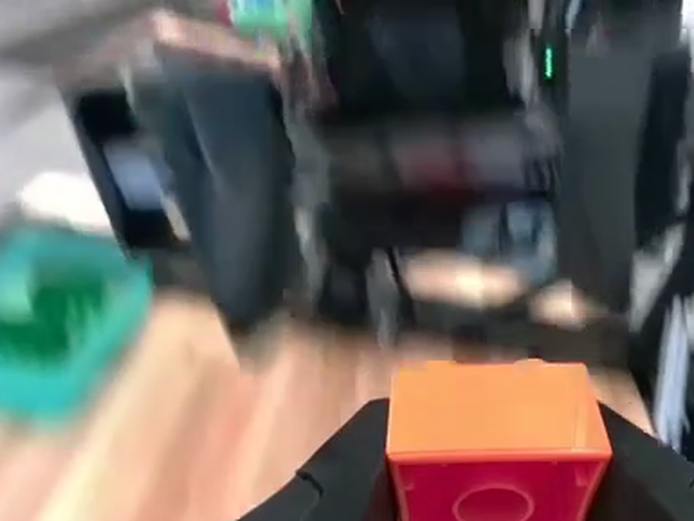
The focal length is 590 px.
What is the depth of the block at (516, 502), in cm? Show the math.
Real span ~ 2.8 cm
Endpoints: (399, 502), (590, 502)
Span in the image = 590 - 399 = 191 px
Distance = focal length * real span / span in the image = 590 * 2.8 / 191 = 8.6 cm
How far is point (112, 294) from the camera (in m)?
0.585
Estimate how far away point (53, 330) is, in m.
0.538
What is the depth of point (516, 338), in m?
0.704
